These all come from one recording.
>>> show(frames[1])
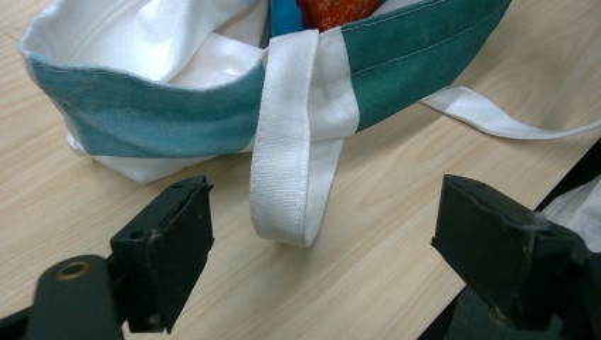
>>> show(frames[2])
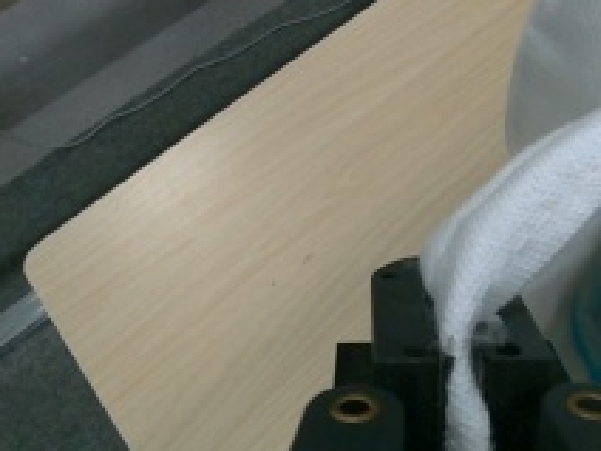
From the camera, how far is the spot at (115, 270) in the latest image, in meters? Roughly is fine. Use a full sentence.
The spot at (115, 270) in the latest image sits 0.54 metres from the camera.

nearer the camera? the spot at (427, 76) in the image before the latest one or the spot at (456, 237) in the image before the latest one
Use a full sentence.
Between the spot at (456, 237) in the image before the latest one and the spot at (427, 76) in the image before the latest one, the nearer to the camera turns out to be the spot at (456, 237) in the image before the latest one.

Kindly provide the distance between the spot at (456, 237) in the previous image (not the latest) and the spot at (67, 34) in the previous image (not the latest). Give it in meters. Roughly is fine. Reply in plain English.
Straight-line distance, the spot at (456, 237) in the previous image (not the latest) to the spot at (67, 34) in the previous image (not the latest): 0.17 metres.

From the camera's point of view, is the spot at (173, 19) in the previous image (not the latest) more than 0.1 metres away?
Yes

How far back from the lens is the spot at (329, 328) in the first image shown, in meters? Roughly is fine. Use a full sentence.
From where the picture was taken, the spot at (329, 328) in the first image shown is about 0.15 metres away.

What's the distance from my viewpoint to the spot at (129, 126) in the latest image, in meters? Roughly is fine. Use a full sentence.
Relative to the camera, the spot at (129, 126) in the latest image sits at a depth of 1.70 metres.

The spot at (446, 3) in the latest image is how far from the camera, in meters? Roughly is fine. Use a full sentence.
The photo places the spot at (446, 3) in the latest image at a depth of 0.63 metres.

